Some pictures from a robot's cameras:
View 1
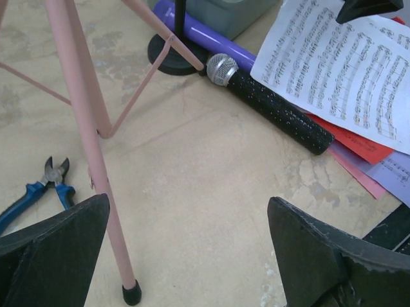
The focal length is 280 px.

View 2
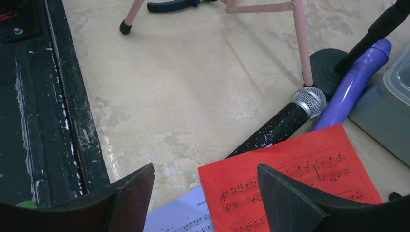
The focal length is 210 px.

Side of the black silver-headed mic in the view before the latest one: right.
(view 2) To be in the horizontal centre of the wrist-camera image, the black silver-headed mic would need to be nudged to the left.
